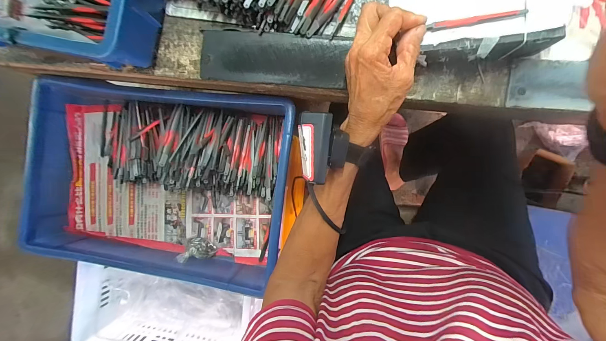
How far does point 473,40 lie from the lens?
24.6cm

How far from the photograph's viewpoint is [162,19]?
13.01 inches

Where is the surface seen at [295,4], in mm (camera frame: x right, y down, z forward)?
(-9, -189, 291)

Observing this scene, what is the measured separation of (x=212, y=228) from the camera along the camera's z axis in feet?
1.442

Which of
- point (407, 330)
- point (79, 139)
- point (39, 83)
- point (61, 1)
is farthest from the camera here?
point (79, 139)

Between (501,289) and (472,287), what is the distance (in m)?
0.034

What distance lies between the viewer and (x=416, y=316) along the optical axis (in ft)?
0.796

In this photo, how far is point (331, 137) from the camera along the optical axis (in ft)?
0.801

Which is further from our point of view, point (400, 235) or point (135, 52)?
point (400, 235)

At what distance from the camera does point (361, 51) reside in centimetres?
22.9

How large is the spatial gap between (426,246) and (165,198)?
0.424m

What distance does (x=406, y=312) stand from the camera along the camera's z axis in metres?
0.250

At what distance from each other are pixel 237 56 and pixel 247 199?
22.5 cm

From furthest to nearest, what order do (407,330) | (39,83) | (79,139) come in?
(79,139) > (39,83) > (407,330)

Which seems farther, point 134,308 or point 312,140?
point 134,308

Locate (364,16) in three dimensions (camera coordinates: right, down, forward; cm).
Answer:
(5.7, -14.3, 23.6)

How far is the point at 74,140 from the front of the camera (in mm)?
441

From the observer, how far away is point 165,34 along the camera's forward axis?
1.090ft

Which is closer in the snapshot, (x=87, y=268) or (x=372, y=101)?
(x=372, y=101)

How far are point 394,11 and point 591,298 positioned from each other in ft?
1.007

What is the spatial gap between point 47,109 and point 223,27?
0.316 meters

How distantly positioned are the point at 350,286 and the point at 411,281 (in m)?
0.070

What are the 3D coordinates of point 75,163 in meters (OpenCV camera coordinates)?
(-0.396, -0.012, 0.444)
